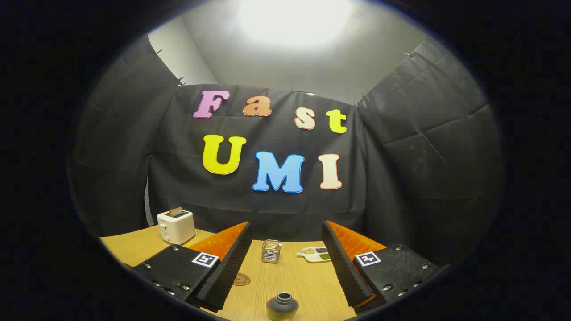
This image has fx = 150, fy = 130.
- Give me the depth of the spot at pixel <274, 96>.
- about 109.6 cm
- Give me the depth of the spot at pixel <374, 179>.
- about 82.5 cm
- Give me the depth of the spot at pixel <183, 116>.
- about 95.0 cm
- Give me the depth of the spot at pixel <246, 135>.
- about 98.4 cm
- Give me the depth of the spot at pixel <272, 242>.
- about 59.8 cm
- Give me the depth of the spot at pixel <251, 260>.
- about 49.6 cm
